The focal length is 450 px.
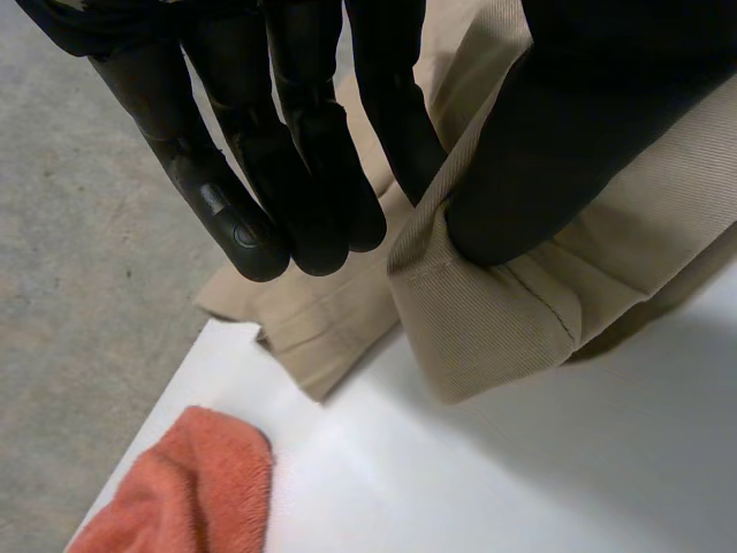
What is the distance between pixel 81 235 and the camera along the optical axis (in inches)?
17.88

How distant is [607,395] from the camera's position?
13.6 centimetres

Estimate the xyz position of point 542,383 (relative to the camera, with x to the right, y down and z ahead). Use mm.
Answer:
(59, 35, 153)

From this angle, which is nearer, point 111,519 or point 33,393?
point 111,519

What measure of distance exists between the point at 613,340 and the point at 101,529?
0.365m

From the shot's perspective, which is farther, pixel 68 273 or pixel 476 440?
pixel 68 273

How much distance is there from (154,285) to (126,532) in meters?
0.260

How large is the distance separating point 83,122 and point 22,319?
203mm

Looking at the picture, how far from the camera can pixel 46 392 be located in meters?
0.460

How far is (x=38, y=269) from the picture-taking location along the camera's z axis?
44.0 centimetres

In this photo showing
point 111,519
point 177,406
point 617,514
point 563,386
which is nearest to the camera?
point 617,514

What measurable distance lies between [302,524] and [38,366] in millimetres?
394

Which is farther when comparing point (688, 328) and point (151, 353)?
point (151, 353)

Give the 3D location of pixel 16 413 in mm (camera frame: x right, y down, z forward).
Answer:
(-354, 133, 450)

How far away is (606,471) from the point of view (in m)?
0.125

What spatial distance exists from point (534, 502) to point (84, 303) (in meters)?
0.480

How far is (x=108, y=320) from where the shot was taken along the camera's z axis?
0.478m

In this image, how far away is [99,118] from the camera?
0.448 meters

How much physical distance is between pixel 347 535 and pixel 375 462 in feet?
0.097

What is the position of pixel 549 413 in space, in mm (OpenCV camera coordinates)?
(58, 43, 146)

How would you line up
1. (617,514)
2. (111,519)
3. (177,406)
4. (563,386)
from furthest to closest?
(177,406) → (111,519) → (563,386) → (617,514)

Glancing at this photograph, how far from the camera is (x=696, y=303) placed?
0.435 ft

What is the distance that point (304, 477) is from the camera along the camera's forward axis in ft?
0.724
